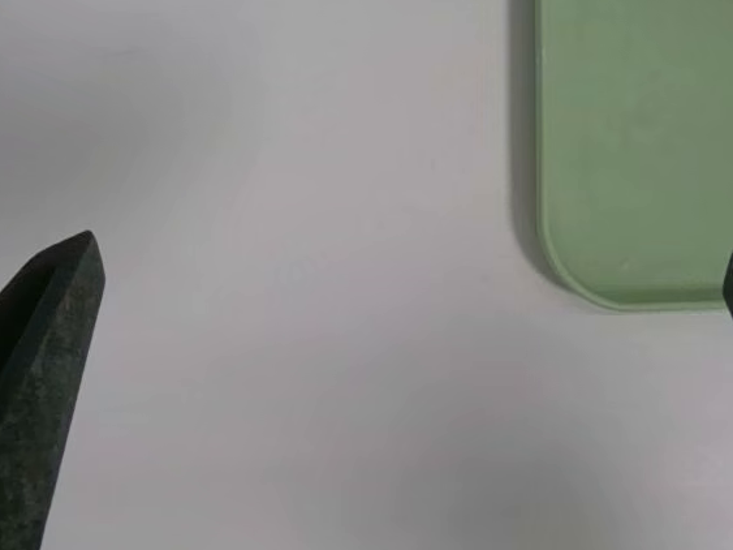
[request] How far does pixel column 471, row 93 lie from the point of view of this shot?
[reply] 0.308 metres
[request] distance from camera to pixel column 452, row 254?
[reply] 0.309 metres
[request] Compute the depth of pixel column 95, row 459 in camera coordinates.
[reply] 0.299 metres
